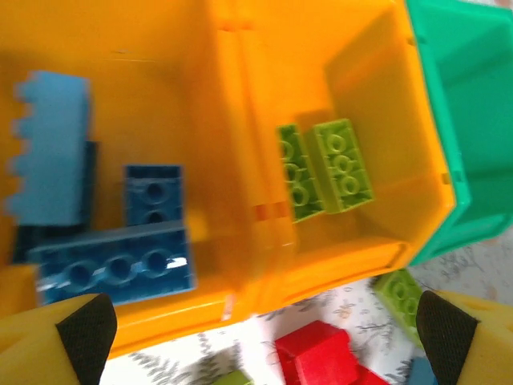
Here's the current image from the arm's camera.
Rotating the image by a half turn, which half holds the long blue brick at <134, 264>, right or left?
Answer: right
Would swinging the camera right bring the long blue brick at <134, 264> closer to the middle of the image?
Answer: no
